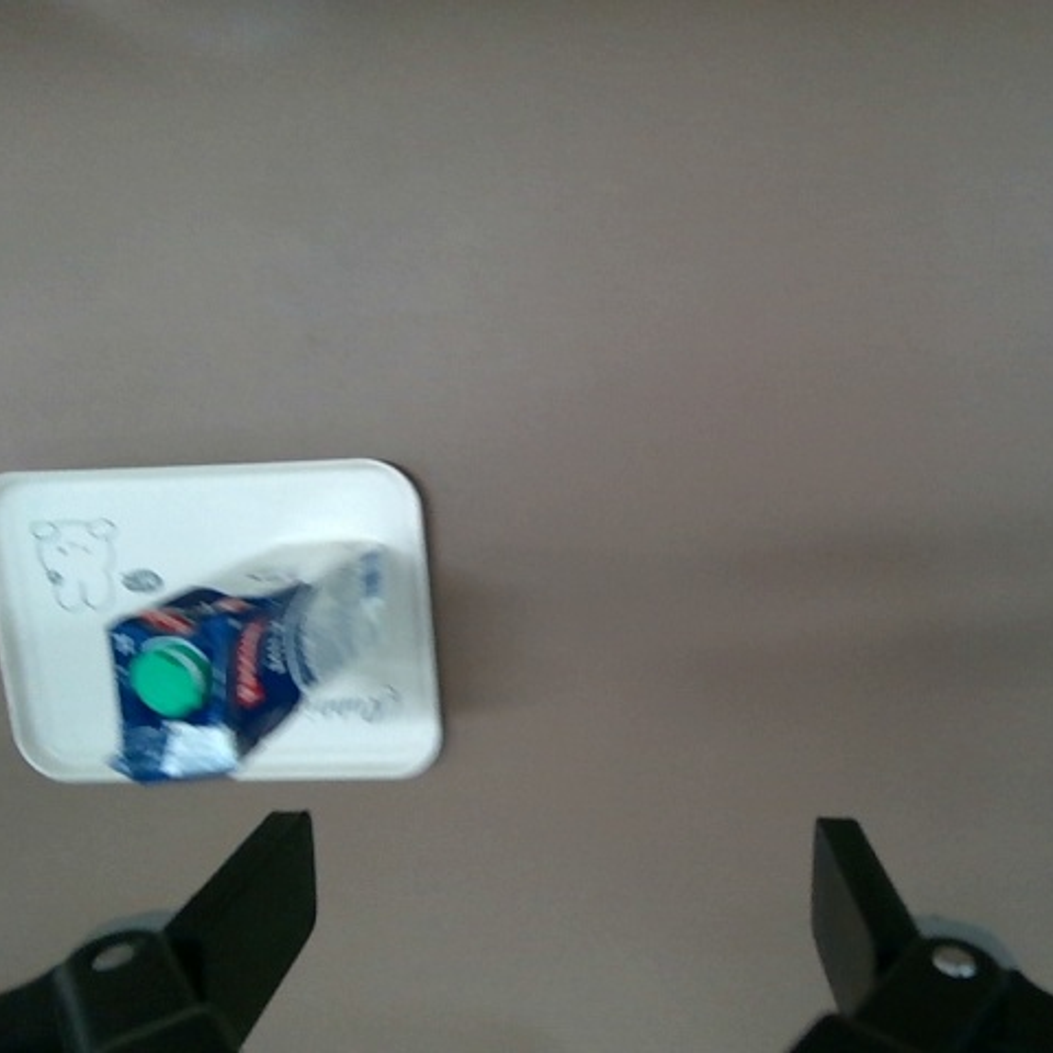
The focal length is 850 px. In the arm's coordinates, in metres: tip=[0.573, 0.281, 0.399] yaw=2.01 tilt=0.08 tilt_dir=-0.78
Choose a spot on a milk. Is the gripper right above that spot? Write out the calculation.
Milk: pixel (229, 659)
Going straight down, the gripper lands at: (652, 533)
Offset right in the image: about -0.191 m
Offset up in the image: about -0.033 m
Image right, in the arm's axes = (cos(yaw), sin(yaw)) = (cos(2.01), sin(2.01)) = (-0.425, 0.905)
Image up, in the arm's axes = (-sin(yaw), cos(yaw)) = (-0.905, -0.425)
Move = offset right * image right + offset up * image up = -0.191 * (-0.425, 0.905) + (-0.033) * (-0.905, -0.425) = (0.111, -0.159) m
Goal = tip + move = (0.573, 0.281) + (0.111, -0.159) = (0.684, 0.122) m
Distance to move = sqrt(0.111^2 + (-0.159)^2) = 0.194 m
Lined up (within 0.02 m)? 0.194 >= 0.02, so no
